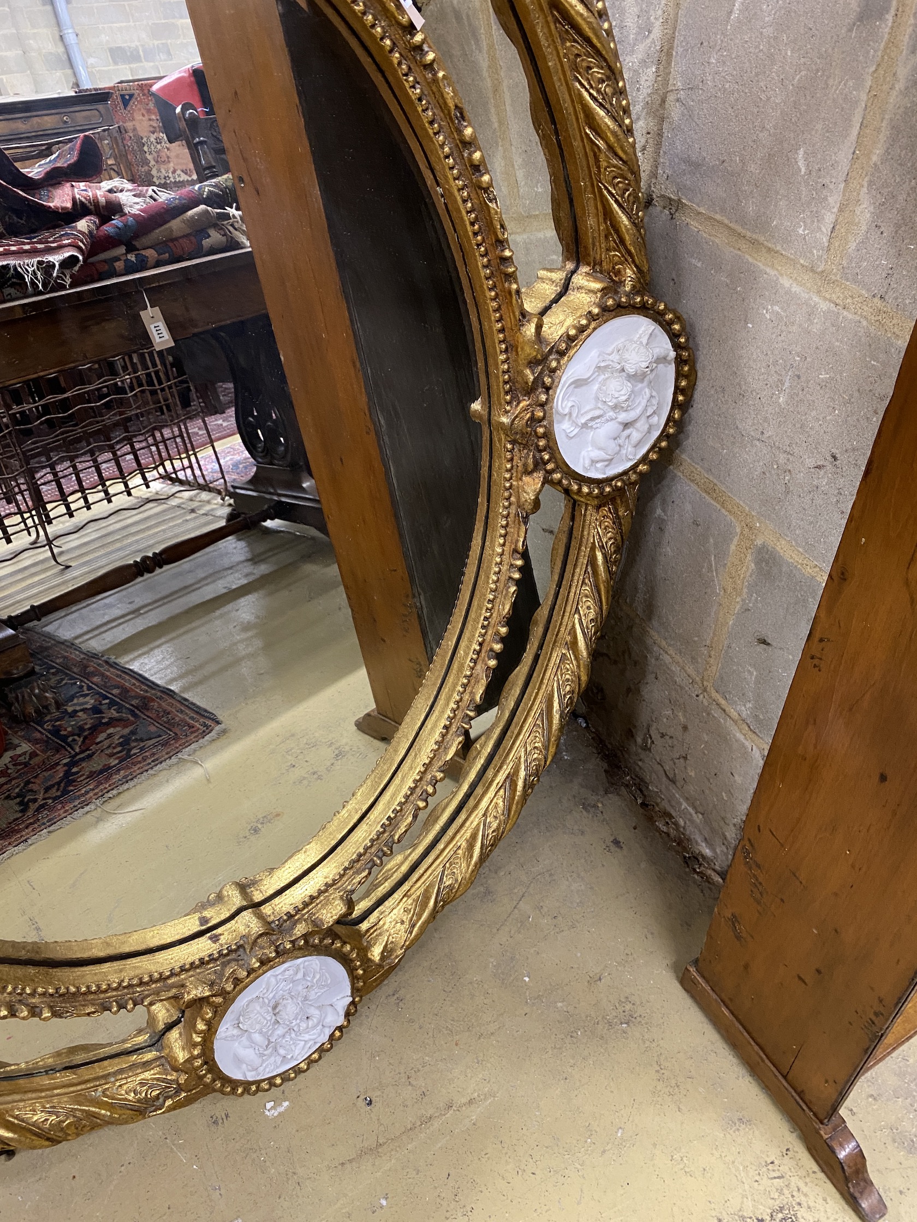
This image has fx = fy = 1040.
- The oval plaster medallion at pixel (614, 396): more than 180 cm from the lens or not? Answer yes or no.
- no
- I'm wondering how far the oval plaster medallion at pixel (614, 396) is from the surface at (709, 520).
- Close to 15.4 cm.
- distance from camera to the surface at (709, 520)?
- Roughly 93.1 cm from the viewpoint.
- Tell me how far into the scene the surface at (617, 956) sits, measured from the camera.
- About 105.7 cm from the camera.
